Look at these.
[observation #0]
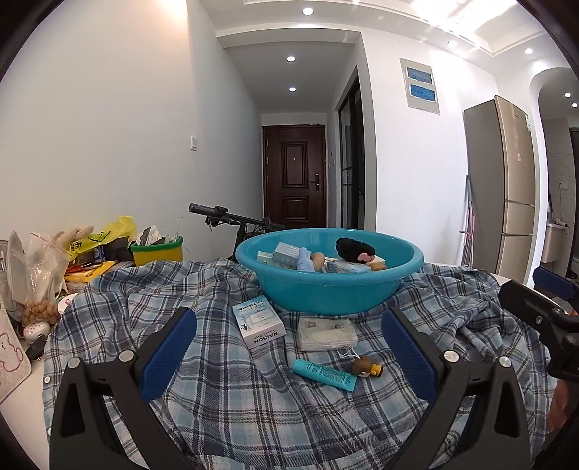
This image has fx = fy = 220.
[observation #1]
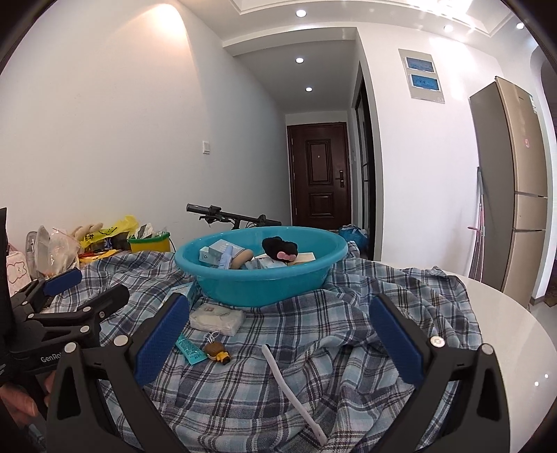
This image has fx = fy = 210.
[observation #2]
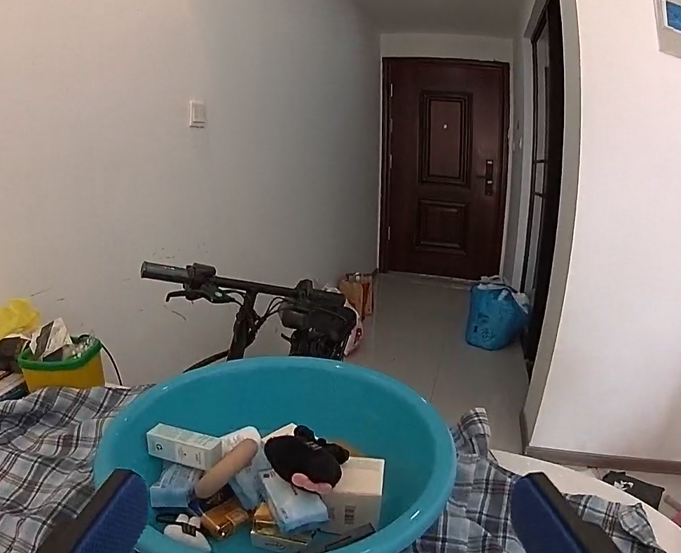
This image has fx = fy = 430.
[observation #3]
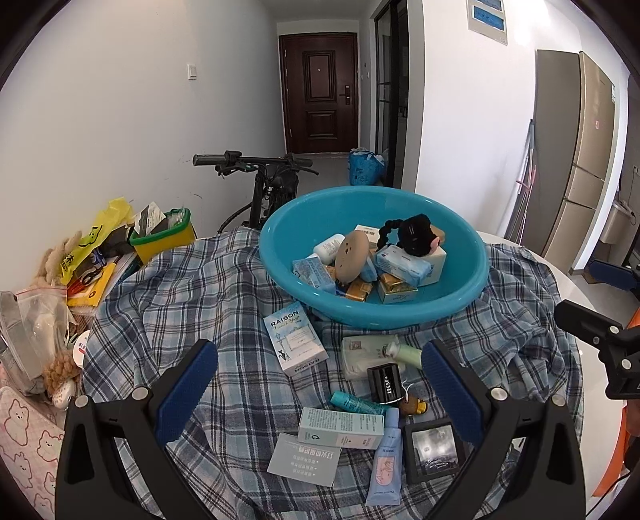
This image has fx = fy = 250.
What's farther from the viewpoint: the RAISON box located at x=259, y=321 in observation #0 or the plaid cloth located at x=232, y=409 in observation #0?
The RAISON box.
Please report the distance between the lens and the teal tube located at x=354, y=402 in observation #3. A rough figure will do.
Approximately 0.24 meters.
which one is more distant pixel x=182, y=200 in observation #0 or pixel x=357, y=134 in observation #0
Pixel x=357, y=134 in observation #0.
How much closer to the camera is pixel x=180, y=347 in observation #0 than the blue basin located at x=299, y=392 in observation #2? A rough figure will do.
0.45 meters.
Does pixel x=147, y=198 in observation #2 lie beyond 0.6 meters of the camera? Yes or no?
Yes.
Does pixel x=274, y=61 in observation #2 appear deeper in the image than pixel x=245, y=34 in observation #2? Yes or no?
Yes.
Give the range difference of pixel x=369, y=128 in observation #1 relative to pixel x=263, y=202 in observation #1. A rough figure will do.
Approximately -0.56 meters.
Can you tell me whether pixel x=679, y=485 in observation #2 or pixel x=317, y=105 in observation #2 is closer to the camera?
Pixel x=679, y=485 in observation #2.
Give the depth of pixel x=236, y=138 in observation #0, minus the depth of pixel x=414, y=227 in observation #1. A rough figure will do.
0.84 meters.
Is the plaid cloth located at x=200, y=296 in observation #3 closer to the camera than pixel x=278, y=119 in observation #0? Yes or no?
Yes.
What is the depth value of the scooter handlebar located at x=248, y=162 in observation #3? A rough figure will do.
Approximately 0.71 meters.
